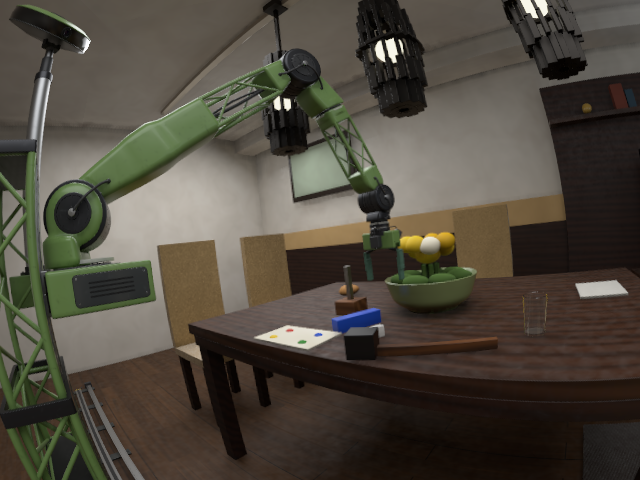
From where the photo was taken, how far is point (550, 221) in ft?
7.061

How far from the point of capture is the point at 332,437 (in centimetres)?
149.8

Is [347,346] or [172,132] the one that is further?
[347,346]

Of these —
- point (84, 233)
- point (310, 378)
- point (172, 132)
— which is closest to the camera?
point (84, 233)

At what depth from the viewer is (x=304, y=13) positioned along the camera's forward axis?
182.0 cm

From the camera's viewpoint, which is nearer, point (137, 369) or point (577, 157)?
point (577, 157)

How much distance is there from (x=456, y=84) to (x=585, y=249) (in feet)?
6.369

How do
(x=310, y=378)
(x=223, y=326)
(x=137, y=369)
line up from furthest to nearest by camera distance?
(x=137, y=369)
(x=223, y=326)
(x=310, y=378)

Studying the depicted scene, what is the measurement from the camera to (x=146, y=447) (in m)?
1.372

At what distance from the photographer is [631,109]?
143.3 cm

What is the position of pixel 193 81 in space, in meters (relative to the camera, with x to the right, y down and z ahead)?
(-1.140, -1.429, 2.437)

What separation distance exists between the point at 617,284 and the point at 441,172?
2.193 m

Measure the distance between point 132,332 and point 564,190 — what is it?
4.492 meters

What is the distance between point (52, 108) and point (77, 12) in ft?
4.754

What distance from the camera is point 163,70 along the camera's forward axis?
7.178 feet

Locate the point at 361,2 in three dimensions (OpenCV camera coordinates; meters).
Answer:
(0.199, -1.139, 1.204)

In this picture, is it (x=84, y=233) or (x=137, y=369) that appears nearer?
(x=84, y=233)

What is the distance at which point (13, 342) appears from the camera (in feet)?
1.474

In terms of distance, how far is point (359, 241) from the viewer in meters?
3.448

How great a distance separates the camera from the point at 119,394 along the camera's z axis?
2053 mm

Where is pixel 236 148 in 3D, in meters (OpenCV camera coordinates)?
(-1.212, -1.329, 4.337)

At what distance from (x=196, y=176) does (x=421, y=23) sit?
10.458 feet

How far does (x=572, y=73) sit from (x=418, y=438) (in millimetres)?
1805
